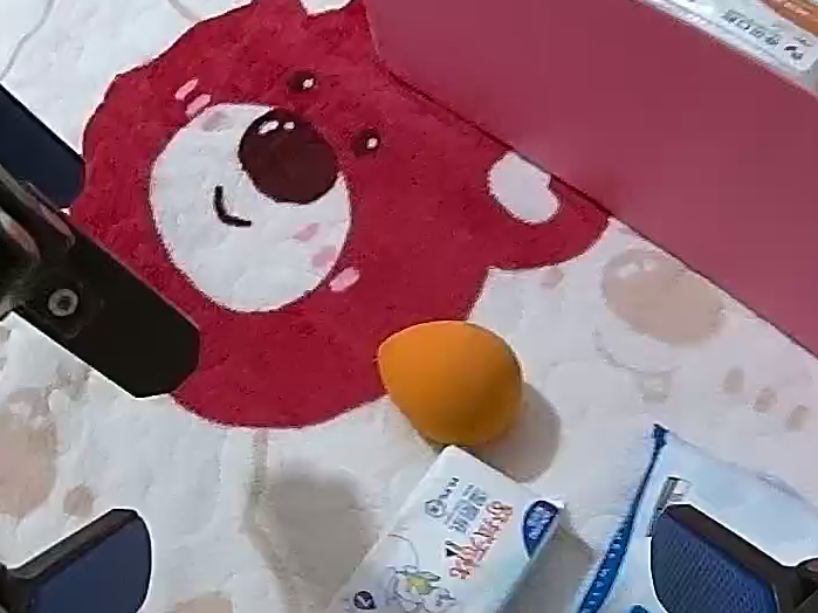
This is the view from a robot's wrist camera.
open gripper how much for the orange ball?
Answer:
45 mm
